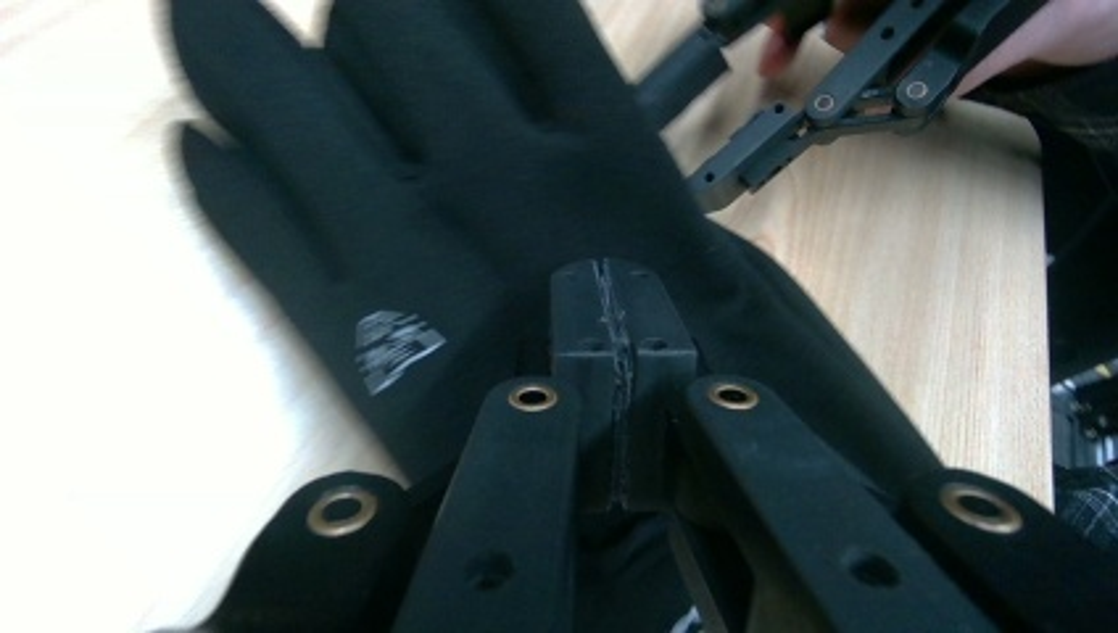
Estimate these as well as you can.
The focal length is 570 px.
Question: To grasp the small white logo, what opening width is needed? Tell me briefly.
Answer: About 1.8 cm across.

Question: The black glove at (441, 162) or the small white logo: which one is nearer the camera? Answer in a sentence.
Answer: The small white logo is closest.

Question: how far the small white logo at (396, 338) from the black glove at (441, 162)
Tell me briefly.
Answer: Somewhere around 5.7 cm.

